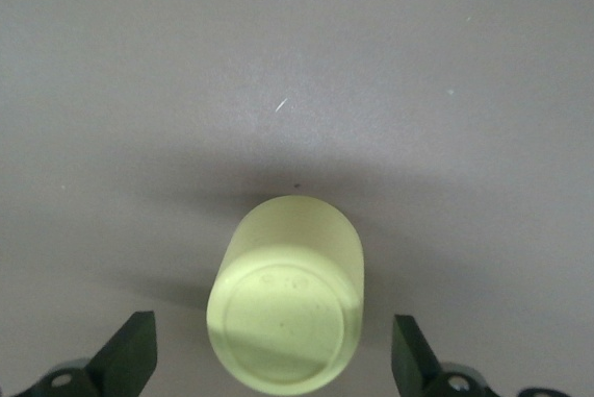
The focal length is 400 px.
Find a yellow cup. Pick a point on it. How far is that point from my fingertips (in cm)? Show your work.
Where the fingertips would meet: pixel (277, 324), depth ≈ 16.4 cm
Yellow cup: pixel (286, 298), depth ≈ 13.8 cm
Ahead = object depth - fingertip depth = 13.8 - 16.4 = -2.6 cm
Right of the fingertips ≈ 0.5 cm
Down from the fingertips ≈ -1.8 cm
Distance = √(ahead² + right² + down²) = √((-2.6)² + 0.5² + (-1.8)²) = 3.2 cm
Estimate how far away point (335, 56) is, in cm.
21.5
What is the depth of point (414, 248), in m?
0.221
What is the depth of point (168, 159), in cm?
22.1
